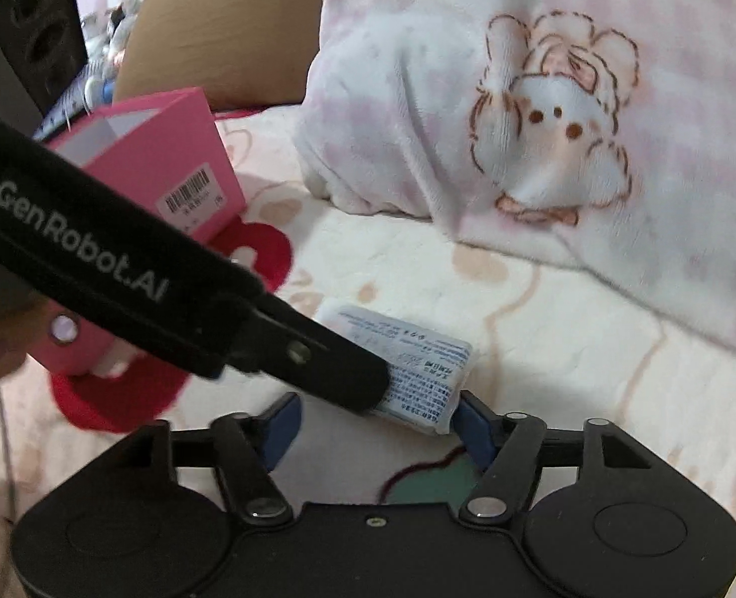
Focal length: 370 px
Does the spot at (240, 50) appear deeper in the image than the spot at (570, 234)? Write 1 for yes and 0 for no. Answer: 1
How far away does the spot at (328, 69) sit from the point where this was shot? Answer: About 8.8 in
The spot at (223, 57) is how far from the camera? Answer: About 14.7 in
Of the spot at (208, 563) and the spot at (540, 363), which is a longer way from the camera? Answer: The spot at (540, 363)
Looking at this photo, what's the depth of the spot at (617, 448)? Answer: About 2.8 in
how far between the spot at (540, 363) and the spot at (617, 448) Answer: About 3.7 in
